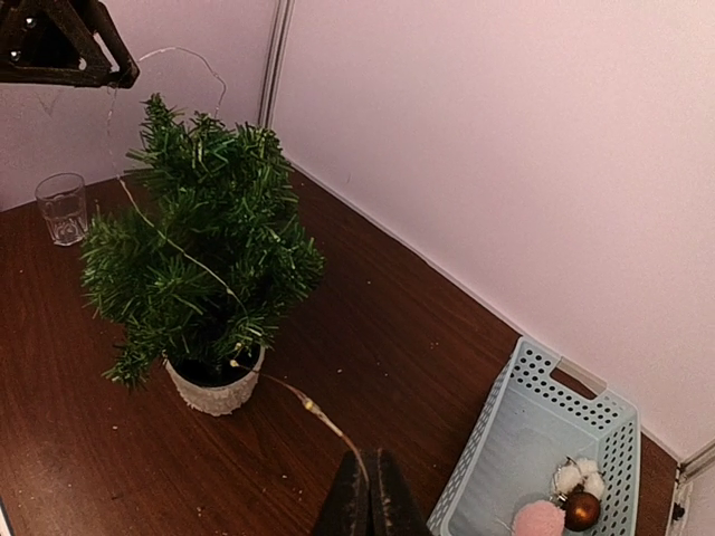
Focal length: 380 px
At what distance from the camera does point (621, 274) appear? A rough figure will do.

I'd say 471 millimetres.

how far point (344, 419) from point (332, 468)
A rough figure will do.

Approximately 62 millimetres.

Find the real distance, not the image one, between point (621, 274) and point (649, 342). A rough figure will do.

Close to 122 millimetres.

Measure the straight-line distance from point (634, 488) to point (45, 227). A rough figure will do.

roughly 912 millimetres

Next: point (344, 419) or point (45, 227), which is closer to the camera?

Closer: point (344, 419)

Depth of point (332, 468) from the viewer? A rough figure will do.

About 345 millimetres from the camera.

How far from the camera would you say point (553, 450) is? A rough figure will do.

The camera is 408 millimetres from point (553, 450).

Find the distance between point (649, 342) and the camera. A rough figure will do.

The depth is 460 millimetres.

